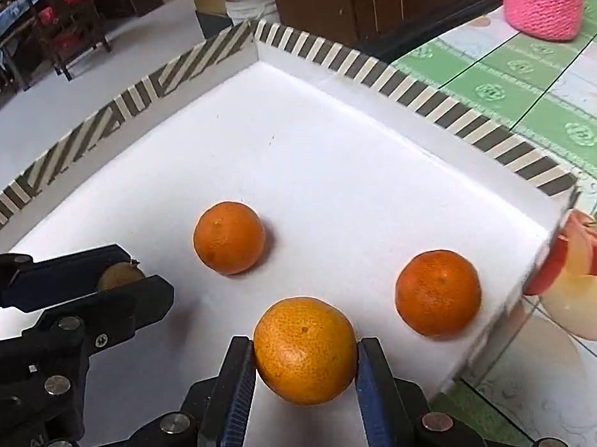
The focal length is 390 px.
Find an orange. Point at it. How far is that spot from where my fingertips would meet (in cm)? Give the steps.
Where the fingertips would meet: pixel (305, 355), depth ≈ 12.9 cm
Orange: pixel (304, 342), depth ≈ 10.7 cm
Forward = object depth - fingertip depth = 10.7 - 12.9 = -2.2 cm
Right of the fingertips ≈ -0.1 cm
Down from the fingertips ≈ -1.0 cm
Distance = √(forward² + right² + down²) = √((-2.2)² + (-0.1)² + (-1.0)²) = 2.4 cm
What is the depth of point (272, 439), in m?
0.13
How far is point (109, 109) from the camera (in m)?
0.20
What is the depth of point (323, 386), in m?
0.11
